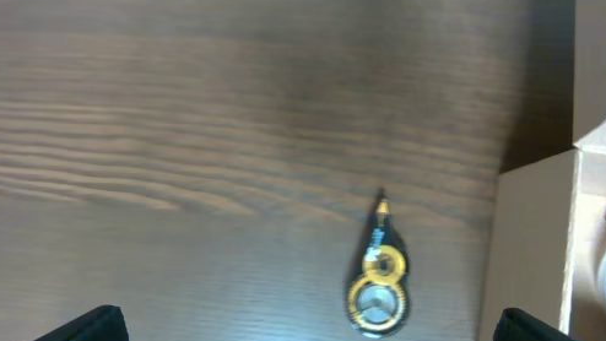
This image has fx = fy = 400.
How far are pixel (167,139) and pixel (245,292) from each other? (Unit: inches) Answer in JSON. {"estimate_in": 5.3}
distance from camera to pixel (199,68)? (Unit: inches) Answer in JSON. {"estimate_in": 12.8}
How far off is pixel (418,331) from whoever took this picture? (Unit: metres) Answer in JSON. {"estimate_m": 0.286}
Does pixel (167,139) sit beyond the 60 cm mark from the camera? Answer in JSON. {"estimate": false}
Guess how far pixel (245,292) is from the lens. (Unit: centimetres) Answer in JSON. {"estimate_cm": 29.6}
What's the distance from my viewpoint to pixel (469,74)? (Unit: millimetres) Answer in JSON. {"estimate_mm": 313}
